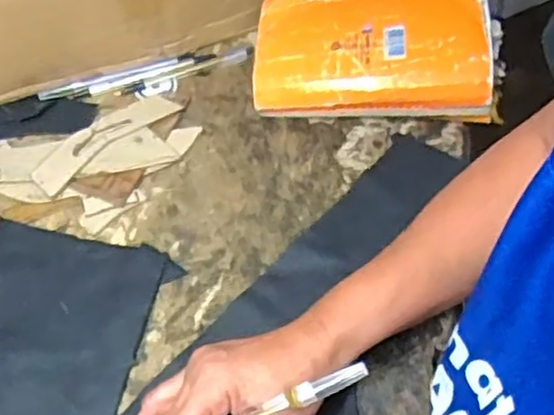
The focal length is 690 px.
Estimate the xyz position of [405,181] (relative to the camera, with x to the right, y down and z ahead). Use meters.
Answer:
(0.100, -0.021, 0.534)

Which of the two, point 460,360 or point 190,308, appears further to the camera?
point 190,308

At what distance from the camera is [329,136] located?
59.3cm

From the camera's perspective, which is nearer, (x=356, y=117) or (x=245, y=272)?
(x=245, y=272)

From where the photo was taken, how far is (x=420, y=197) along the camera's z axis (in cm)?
52.2

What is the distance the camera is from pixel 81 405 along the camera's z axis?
1.470 feet

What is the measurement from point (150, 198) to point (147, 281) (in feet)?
0.280

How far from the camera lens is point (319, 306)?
0.426 metres

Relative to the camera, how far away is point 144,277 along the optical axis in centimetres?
50.4

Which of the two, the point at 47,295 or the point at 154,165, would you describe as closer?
the point at 47,295

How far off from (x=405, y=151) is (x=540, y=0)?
1.493 metres

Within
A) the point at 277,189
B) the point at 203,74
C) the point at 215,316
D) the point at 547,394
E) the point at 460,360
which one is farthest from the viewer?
the point at 203,74

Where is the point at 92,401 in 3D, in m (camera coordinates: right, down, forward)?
(-0.116, 0.123, 0.449)

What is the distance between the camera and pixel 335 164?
0.568 metres

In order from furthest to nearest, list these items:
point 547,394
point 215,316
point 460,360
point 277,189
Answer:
point 277,189 → point 215,316 → point 460,360 → point 547,394

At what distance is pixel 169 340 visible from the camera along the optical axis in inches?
18.77

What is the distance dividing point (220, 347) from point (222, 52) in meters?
0.381

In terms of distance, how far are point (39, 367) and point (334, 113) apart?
306mm

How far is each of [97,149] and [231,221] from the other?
0.145 m

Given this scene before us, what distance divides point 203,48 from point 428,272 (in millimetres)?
374

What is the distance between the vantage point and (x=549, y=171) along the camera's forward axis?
265 mm

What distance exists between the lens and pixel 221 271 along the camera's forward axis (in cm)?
50.9

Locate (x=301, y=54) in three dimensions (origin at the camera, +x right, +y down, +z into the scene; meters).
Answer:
(0.021, -0.133, 0.598)
